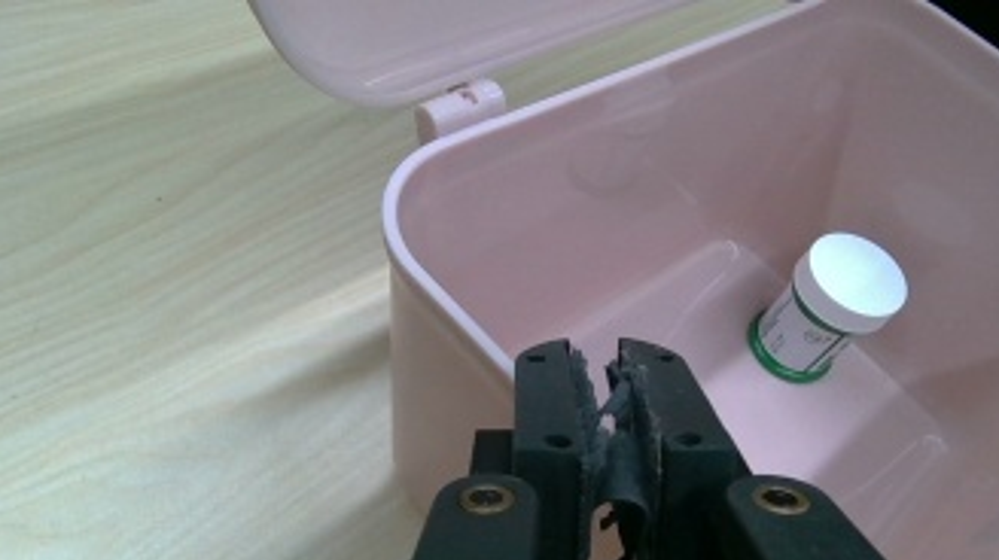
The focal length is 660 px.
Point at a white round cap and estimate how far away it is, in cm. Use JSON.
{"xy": [851, 281], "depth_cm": 24.7}
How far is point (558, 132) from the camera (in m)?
0.167
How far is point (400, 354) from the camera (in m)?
0.155
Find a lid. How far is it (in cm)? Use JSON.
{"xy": [385, 53], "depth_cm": 14.2}
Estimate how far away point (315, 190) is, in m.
0.292
